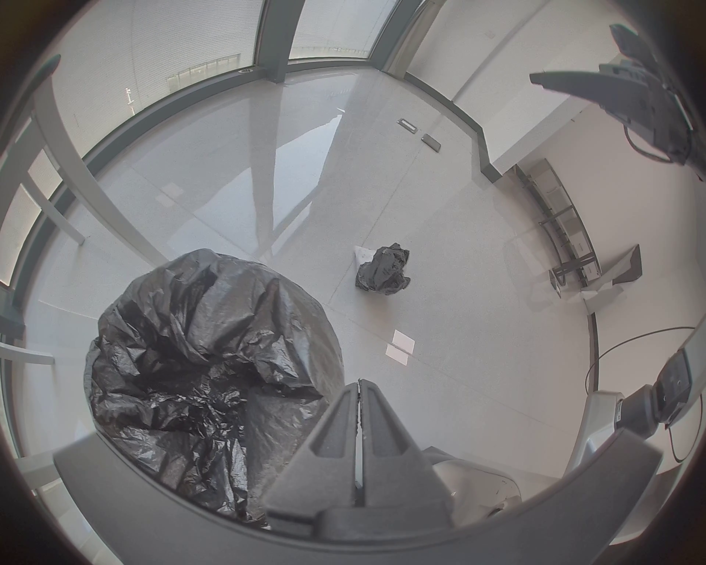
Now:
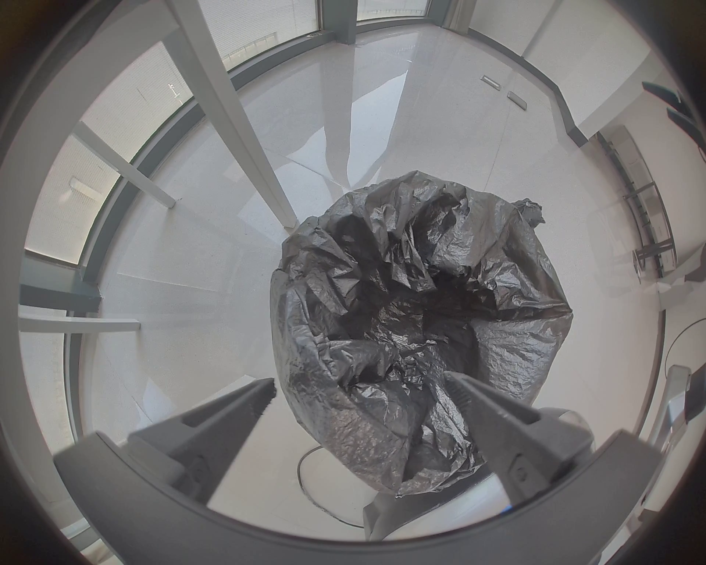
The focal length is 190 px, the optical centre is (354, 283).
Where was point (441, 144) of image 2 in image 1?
[331, 189]
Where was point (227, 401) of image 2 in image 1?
on the gripper
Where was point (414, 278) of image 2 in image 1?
[187, 350]
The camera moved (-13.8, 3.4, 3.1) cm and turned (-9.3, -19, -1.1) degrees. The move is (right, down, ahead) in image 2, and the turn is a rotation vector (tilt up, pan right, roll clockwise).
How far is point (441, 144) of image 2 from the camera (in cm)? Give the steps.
In image 1: (331, 189)
Lens distortion: too large to triangulate
Depth ≈ 42.3 cm
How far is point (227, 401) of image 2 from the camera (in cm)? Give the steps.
In image 1: it moves with the camera, so can't triangulate
Depth ≈ 6.3 cm
